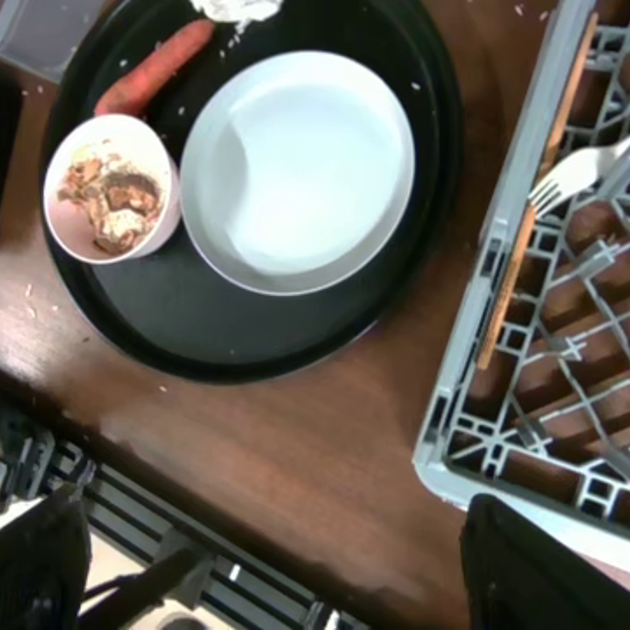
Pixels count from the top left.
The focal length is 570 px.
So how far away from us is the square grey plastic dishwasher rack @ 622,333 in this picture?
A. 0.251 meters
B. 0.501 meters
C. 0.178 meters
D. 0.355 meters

D. 0.355 meters

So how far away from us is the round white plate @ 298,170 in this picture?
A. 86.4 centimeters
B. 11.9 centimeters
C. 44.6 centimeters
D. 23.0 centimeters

C. 44.6 centimeters

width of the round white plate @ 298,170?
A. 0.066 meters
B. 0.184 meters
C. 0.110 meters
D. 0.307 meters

B. 0.184 meters

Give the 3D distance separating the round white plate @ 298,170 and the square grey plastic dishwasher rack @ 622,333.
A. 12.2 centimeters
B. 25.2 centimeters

B. 25.2 centimeters

